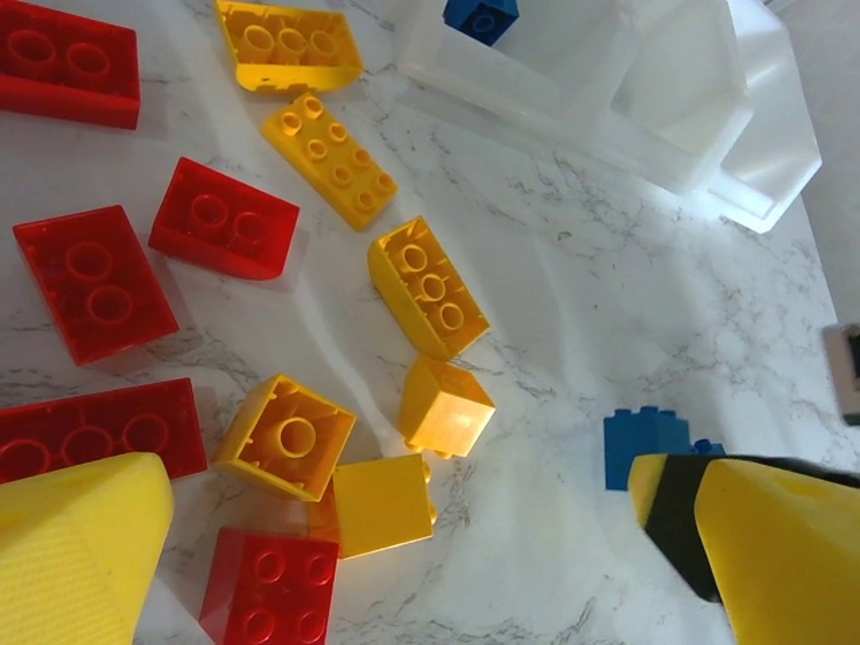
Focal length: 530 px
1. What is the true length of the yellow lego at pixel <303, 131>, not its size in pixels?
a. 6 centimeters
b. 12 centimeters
a. 6 centimeters
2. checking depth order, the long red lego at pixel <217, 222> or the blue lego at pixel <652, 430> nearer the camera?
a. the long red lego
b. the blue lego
a. the long red lego
